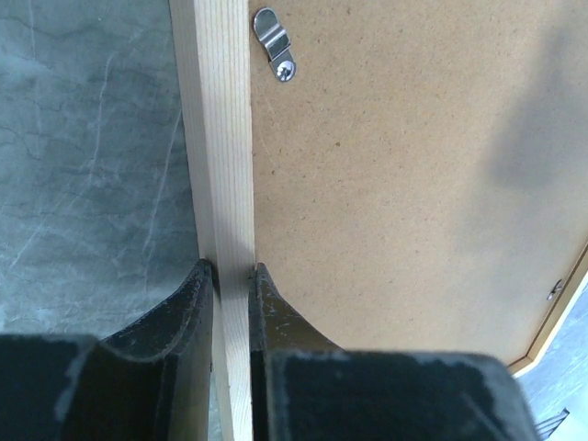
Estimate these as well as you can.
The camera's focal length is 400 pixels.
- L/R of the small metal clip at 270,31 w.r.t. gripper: right
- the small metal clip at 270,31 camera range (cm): 11.4
